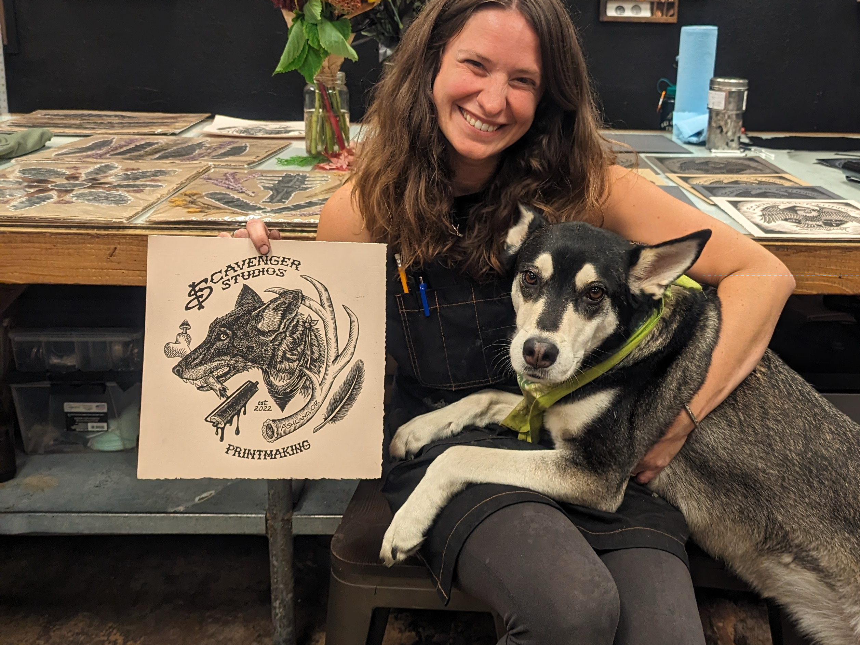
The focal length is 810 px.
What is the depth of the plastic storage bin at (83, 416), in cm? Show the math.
Opposite edges: (16, 414), (139, 414)
Real span: about 37.1 cm
Span in the image = 139 - 16 = 123 px
Depth = focal length * real span / span in the image = 810 * 37.1 / 123 = 244.3 cm
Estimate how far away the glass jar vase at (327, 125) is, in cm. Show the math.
Opposite edges: (338, 72), (339, 151)
Real span: about 24.2 cm
Span in the image = sqrt((339 - 338)^2 + (151 - 72)^2) = 79 px
Depth = focal length * real span / span in the image = 810 * 24.2 / 79 = 248.1 cm
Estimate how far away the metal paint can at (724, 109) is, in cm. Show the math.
Opposite edges: (729, 77), (721, 149)
Real span: about 26.7 cm
Span in the image = sqrt((729 - 721)^2 + (149 - 77)^2) = 72 px
Depth = focal length * real span / span in the image = 810 * 26.7 / 72 = 300.4 cm
